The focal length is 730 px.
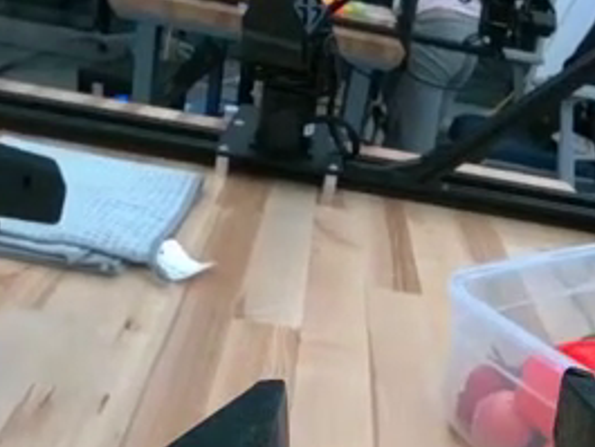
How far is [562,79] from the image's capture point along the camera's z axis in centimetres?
70.9

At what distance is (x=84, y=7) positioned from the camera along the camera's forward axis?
4.03 metres

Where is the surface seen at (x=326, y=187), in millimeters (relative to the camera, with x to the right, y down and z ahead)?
(30, -34, 719)

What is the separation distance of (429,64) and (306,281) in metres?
1.76

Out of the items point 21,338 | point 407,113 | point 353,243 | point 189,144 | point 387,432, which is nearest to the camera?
point 387,432

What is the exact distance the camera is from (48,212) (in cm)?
29.7

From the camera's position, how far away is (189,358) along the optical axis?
0.42 metres

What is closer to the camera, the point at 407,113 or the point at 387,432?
the point at 387,432

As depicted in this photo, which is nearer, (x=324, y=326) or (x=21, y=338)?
(x=21, y=338)

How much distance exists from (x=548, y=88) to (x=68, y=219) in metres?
0.47

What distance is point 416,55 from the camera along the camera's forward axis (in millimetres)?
2174

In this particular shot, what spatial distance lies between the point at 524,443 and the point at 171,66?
2063 millimetres

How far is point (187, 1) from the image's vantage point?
1.95m

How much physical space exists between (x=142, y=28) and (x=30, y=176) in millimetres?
1794

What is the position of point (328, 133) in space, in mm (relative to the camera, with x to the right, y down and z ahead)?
(34, -91, 761)

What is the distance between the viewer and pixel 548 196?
2.553 ft

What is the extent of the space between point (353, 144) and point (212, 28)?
1.27m

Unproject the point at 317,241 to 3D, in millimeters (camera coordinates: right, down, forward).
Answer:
(18, 16, 608)

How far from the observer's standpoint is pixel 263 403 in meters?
0.10

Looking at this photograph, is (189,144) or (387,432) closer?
(387,432)

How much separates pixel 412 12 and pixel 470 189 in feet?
4.91

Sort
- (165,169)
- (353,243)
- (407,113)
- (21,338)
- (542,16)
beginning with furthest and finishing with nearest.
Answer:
(407,113) > (542,16) > (165,169) > (353,243) > (21,338)

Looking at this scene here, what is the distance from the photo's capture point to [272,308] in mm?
486
